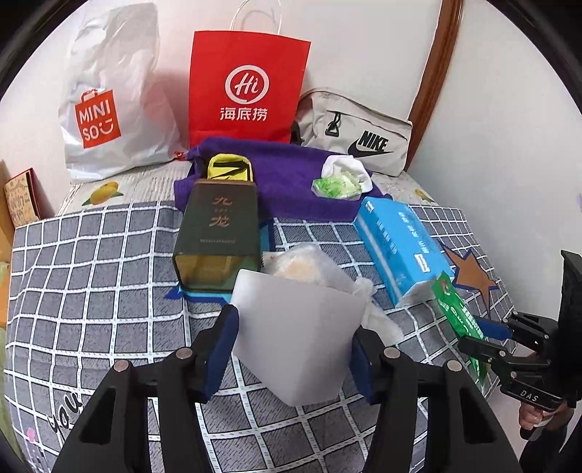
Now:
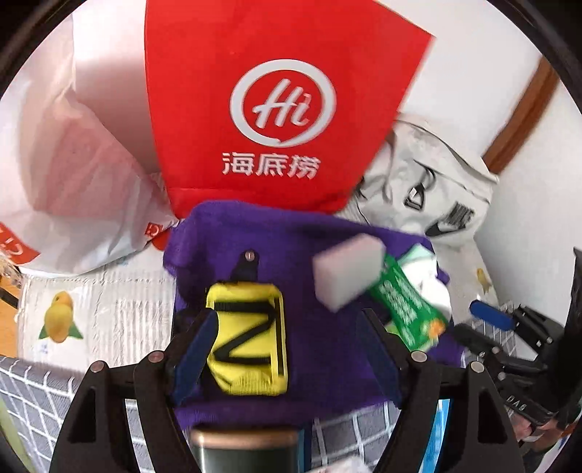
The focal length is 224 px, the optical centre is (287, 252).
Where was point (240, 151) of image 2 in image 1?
[229, 107]
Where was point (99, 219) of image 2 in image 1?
[157, 130]
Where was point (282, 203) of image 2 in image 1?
[251, 137]
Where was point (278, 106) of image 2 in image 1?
[244, 84]
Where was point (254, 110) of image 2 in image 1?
[235, 87]
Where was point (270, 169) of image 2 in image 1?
[243, 116]
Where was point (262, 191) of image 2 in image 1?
[239, 129]
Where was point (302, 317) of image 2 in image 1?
[264, 178]
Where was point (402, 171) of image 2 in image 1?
[321, 117]
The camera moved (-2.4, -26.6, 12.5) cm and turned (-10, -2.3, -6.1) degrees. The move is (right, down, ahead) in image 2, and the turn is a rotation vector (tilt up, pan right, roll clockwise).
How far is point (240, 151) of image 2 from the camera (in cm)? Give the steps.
Same point in image 1: (229, 107)
Lens distortion: too large to triangulate
Depth by eye: about 18.9 cm
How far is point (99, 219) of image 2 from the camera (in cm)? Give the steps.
Same point in image 1: (157, 130)
Lens distortion: too large to triangulate
Depth by eye: about 15.0 cm
